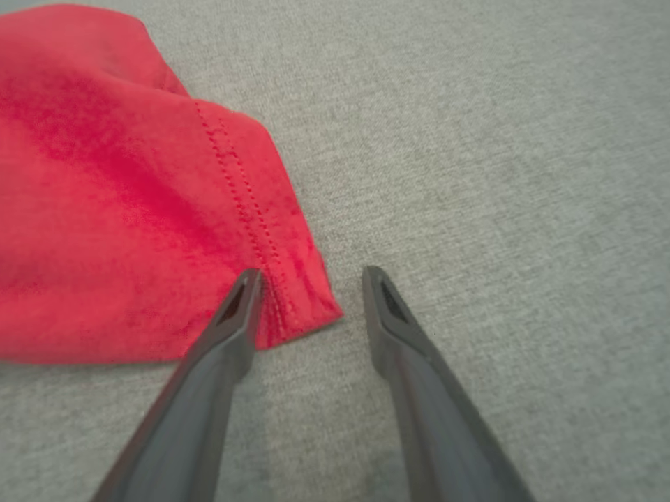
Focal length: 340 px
* **the surface at 312,84 camera depth:** 0.14 m
* **the surface at 81,136 distance from the surface at 403,310:** 0.11 m
* **estimated depth of the surface at 81,136:** 0.10 m
* **range the surface at 233,226 to the surface at 659,380:** 0.12 m
* **line length the surface at 312,84 to the surface at 505,311:** 0.11 m
* **distance camera to the surface at 659,380:** 0.09 m
